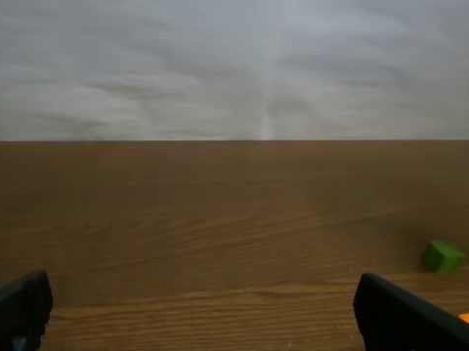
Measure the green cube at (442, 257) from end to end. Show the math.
Real span ≈ 3.9 cm
Endpoints: (435, 272), (450, 243)
Span in the image = sqrt((450 - 435)^2 + (272 - 243)^2) = 33 px
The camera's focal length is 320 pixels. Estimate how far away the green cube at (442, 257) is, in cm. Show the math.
Depth = focal length * real span / span in the image = 320 * 3.9 / 33 = 37.8 cm
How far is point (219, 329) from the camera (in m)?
0.282
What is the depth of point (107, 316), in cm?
28.5
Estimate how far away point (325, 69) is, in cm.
63.2
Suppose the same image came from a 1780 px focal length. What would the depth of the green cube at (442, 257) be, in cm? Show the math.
Depth = focal length * real span / span in the image = 1780 * 3.9 / 33 = 210.4 cm
